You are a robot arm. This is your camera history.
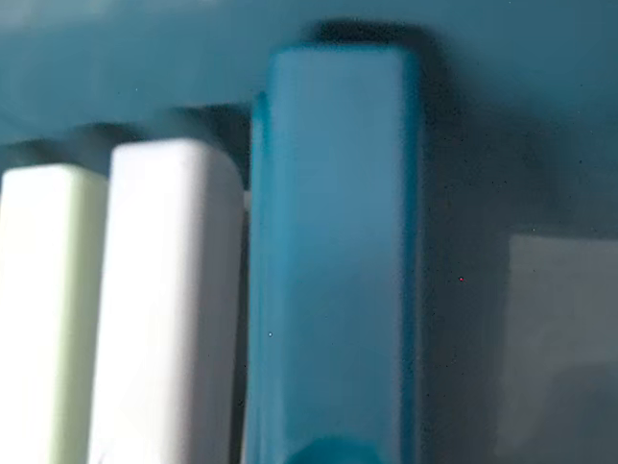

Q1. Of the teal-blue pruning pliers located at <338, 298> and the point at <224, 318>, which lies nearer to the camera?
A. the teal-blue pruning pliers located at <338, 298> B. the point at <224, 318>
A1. A

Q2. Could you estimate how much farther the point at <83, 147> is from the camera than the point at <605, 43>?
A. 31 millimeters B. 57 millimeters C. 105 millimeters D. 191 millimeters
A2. B

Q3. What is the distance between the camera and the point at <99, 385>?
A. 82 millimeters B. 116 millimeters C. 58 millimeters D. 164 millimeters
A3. B

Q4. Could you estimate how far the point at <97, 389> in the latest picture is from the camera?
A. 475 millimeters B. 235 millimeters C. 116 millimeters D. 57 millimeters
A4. C

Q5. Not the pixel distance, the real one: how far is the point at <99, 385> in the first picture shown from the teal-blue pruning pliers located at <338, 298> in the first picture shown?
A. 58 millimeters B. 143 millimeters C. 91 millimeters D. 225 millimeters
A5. A

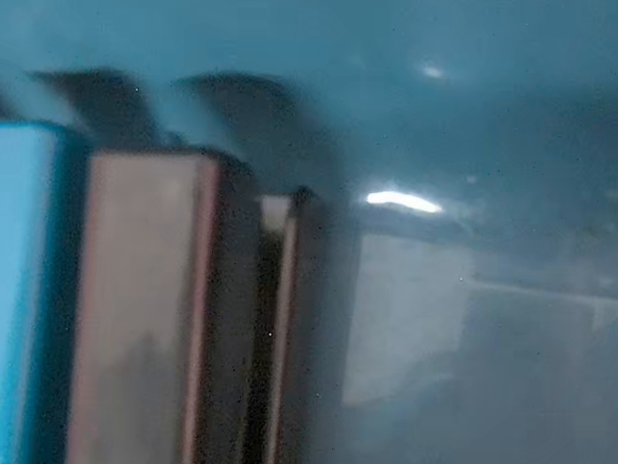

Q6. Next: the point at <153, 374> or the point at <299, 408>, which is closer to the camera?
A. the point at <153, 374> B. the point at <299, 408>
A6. A

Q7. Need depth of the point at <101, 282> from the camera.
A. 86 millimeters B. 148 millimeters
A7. A

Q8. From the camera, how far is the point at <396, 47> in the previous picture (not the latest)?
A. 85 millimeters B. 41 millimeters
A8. A

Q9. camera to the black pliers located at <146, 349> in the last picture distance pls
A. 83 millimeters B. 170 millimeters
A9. A

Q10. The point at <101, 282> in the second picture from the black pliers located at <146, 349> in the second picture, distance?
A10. 10 millimeters.

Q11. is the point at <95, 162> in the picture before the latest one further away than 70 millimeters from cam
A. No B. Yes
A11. B

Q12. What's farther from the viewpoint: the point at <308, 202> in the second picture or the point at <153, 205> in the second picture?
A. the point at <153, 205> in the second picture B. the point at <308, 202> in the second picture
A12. B

